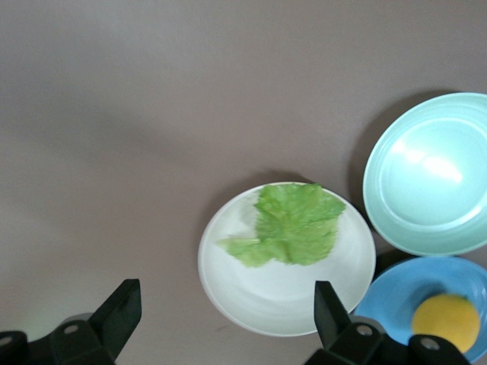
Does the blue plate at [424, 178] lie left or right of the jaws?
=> To line up with the blue plate at [424, 178], the gripper must shift right.
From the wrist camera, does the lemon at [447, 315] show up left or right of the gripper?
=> With respect to the fingers, the lemon at [447, 315] is located on the right.
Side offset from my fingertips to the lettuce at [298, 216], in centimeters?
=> Seen from the wrist camera, the lettuce at [298, 216] is offset from the fingertips by 7 cm right.
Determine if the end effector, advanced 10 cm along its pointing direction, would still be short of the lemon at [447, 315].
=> Yes
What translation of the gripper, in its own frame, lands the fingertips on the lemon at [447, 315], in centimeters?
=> Measured from the fingertips in gripper coordinates, the lemon at [447, 315] lies 26 cm right, 12 cm down and 19 cm forward.
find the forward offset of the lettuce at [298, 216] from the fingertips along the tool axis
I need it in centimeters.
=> Moving straight along its axis, the tool tip reaches the level of the lettuce at [298, 216] after 19 cm.
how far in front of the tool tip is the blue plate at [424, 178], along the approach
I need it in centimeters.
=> Measured along the approach axis, the fingertips are short of the blue plate at [424, 178] by 20 cm.
